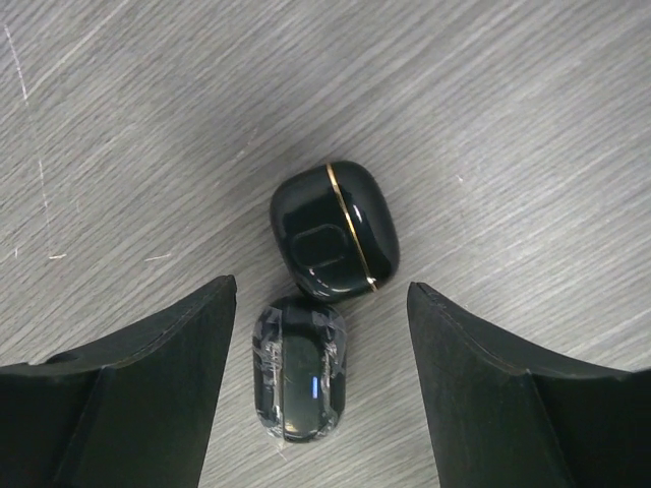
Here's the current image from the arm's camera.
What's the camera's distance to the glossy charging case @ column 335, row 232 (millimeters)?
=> 144 millimeters, roughly.
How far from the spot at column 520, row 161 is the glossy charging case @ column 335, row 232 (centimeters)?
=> Around 8.0 centimeters.
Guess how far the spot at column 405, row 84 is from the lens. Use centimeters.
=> I'd estimate 15.2 centimeters.
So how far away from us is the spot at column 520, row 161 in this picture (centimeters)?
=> The depth is 15.6 centimeters.
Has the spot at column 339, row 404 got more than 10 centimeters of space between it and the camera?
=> Yes.
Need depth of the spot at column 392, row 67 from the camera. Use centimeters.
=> I'd say 15.1 centimeters.
